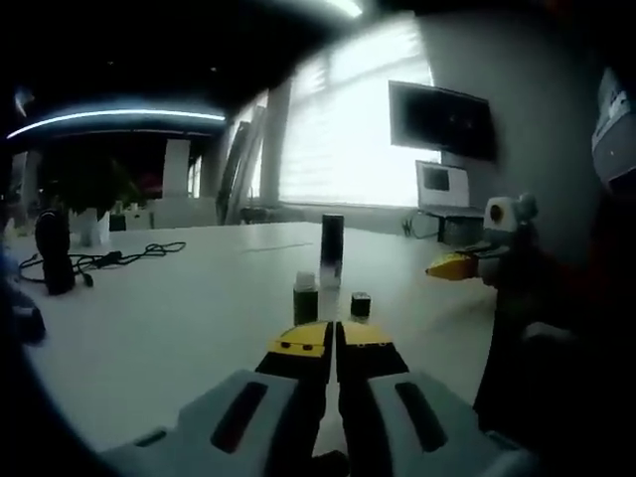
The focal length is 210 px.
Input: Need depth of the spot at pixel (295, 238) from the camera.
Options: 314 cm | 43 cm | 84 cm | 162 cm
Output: 84 cm
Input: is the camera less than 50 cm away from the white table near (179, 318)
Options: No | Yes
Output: Yes
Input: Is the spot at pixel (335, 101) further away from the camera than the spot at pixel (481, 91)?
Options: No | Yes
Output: Yes
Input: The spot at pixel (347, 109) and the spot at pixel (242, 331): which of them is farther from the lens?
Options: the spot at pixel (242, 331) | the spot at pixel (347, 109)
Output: the spot at pixel (347, 109)
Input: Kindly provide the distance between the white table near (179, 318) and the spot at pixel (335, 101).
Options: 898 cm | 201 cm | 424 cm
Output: 201 cm
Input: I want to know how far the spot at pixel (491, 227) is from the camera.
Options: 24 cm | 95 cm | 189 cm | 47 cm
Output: 24 cm
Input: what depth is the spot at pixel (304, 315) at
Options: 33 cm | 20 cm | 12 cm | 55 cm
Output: 20 cm
